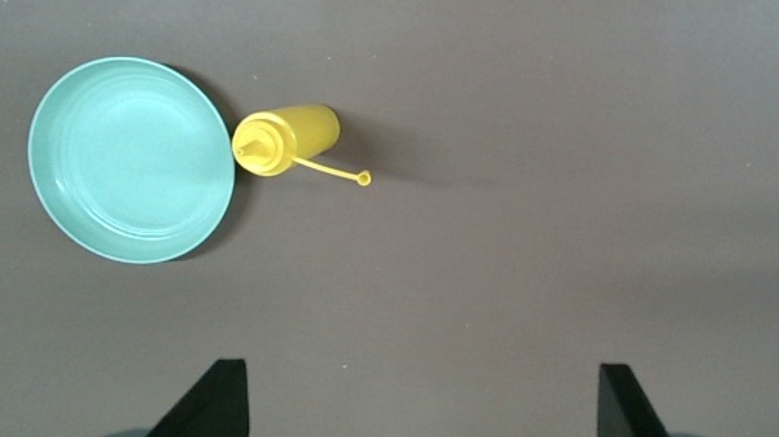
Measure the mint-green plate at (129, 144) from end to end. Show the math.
Real size ≈ 19.9 cm
Opposite edges: (56, 84), (206, 235)
Size in the image = √((206 - 56)² + (235 - 84)²) = 213 px
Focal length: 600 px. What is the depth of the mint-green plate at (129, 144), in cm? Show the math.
Depth = focal length · real size / size in the image = 600 · 19.9 / 213 = 56.1 cm
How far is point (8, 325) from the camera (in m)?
0.619
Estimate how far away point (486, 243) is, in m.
0.587
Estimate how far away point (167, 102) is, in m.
0.571
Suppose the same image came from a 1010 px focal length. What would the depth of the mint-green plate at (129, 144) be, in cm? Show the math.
Depth = focal length · real size / size in the image = 1010 · 19.9 / 213 = 94.4 cm
